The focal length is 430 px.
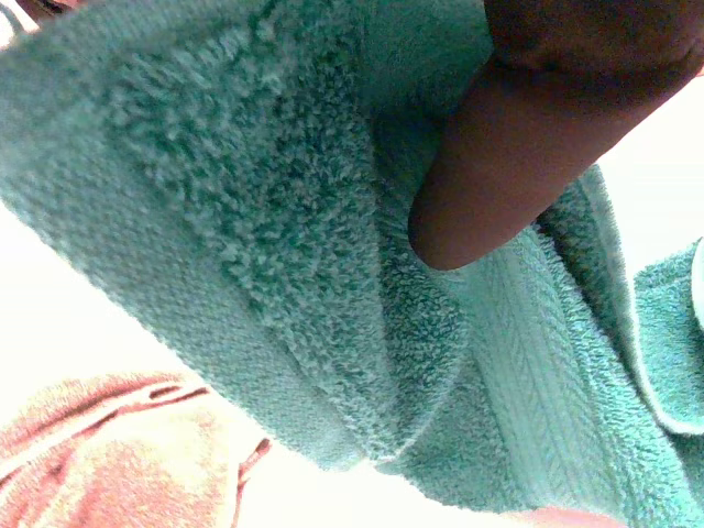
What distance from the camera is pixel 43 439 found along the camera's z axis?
0.323 m

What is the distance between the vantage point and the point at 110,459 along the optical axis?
1.013 ft

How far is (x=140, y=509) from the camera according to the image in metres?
0.294

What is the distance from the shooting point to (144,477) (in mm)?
306

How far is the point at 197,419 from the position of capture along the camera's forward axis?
35.4 centimetres

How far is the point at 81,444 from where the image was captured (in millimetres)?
318

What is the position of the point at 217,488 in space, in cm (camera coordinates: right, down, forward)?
(-10.1, 16.4, 31.7)

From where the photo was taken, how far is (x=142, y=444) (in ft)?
1.052

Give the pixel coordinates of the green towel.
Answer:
(276, 253)

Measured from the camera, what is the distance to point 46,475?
0.302 meters
